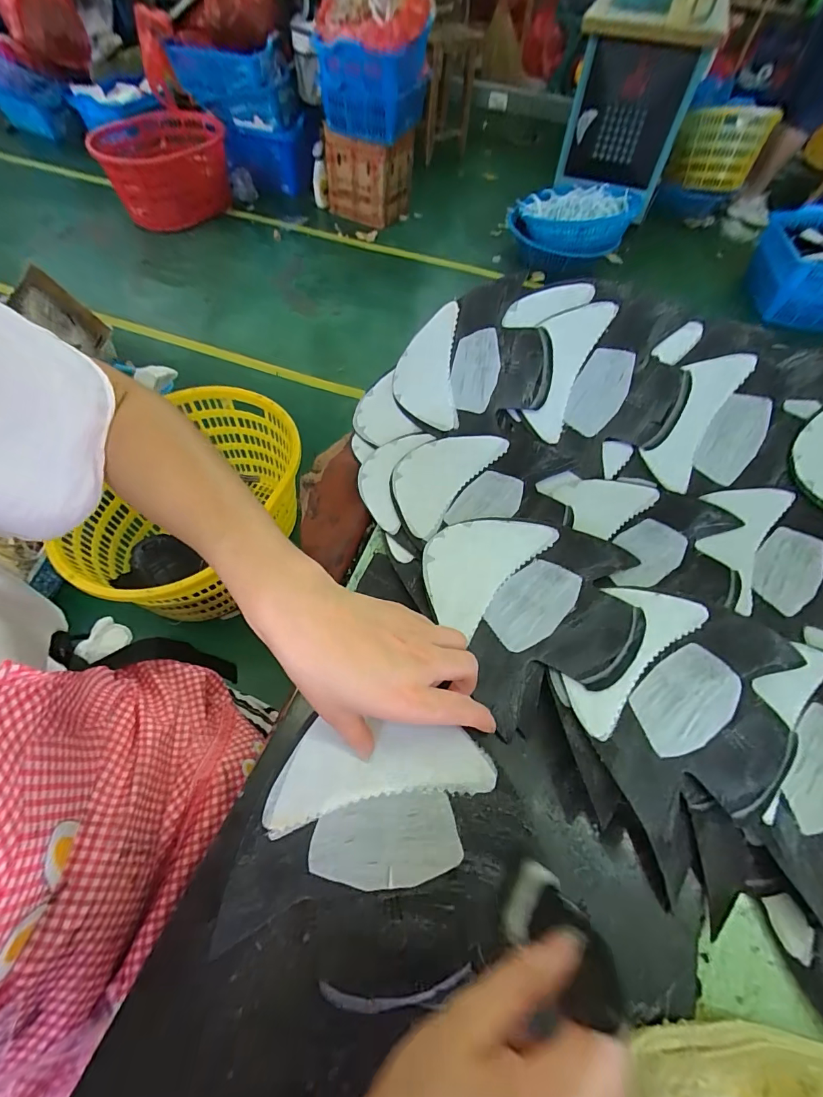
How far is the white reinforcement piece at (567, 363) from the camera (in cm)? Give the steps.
Edges: (606, 301), (542, 440)
True size: about 16.3 cm
Apparent size = sqrt((606 - 542)^2 + (440 - 301)^2) = 153 px
Focal length: about 430 px
Depth = focal length * true size / apparent size = 430 * 16.3 / 153 = 45.8 cm
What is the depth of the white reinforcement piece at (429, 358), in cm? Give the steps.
Edges: (448, 303), (447, 431)
True size: about 14.9 cm
Apparent size = sqrt((448 - 447)^2 + (431 - 303)^2) = 128 px
Depth = focal length * true size / apparent size = 430 * 14.9 / 128 = 50.1 cm
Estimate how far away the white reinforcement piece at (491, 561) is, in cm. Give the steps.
Edges: (531, 523), (442, 625)
True size: about 11.9 cm
Apparent size = sqrt((531 - 442)^2 + (625 - 523)^2) = 135 px
Depth = focal length * true size / apparent size = 430 * 11.9 / 135 = 37.9 cm
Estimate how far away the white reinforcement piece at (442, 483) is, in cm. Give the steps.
Edges: (499, 437), (413, 536)
True size: about 13.2 cm
Apparent size = sqrt((499 - 413)^2 + (536 - 437)^2) = 131 px
Depth = focal length * true size / apparent size = 430 * 13.2 / 131 = 43.3 cm
